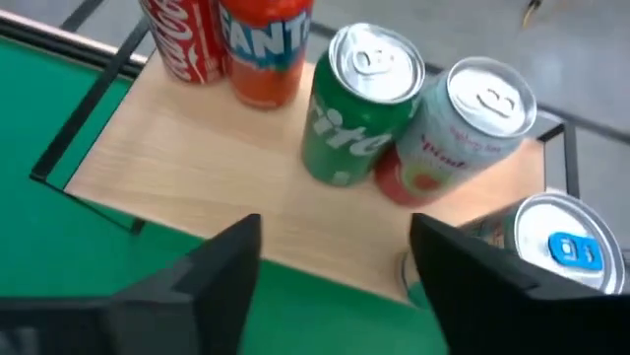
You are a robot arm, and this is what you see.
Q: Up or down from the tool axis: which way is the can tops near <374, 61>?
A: Up
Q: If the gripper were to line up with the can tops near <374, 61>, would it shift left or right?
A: Right
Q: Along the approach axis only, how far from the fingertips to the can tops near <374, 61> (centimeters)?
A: Around 9.0 cm
